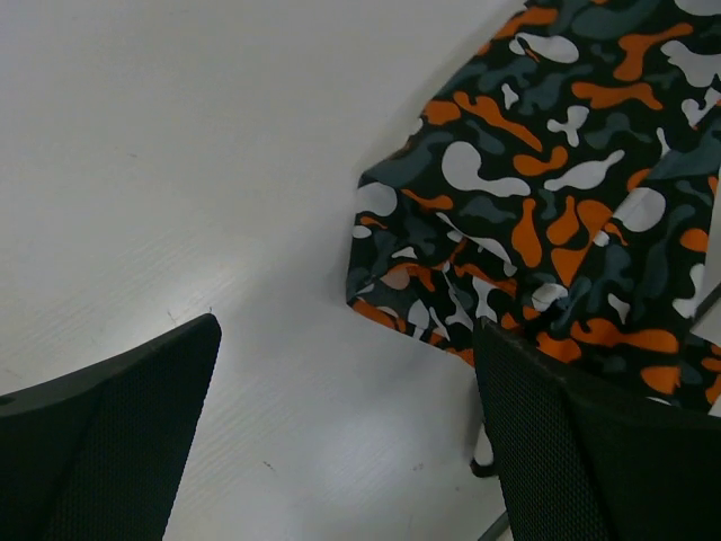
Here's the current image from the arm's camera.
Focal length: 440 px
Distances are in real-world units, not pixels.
How far is pixel (255,455) located from pixel (493,343)? Around 26.5 cm, point to point.
How far is pixel (251,466) located from pixel (658,375)? Around 27.7 cm, point to point.
How far is pixel (487,69) located from pixel (325,479)? Around 34.4 cm, point to point.
Relative to the camera, is pixel (658,375) nearer than pixel (255,455)? Yep.
Figure out the depth difference between pixel (487,69) and the closer pixel (493,343) 22.2 cm.
distance camera pixel (251,466) Close to 33.0 cm.
Compute the depth of pixel (128,186) in camera coordinates. 32.1 cm.
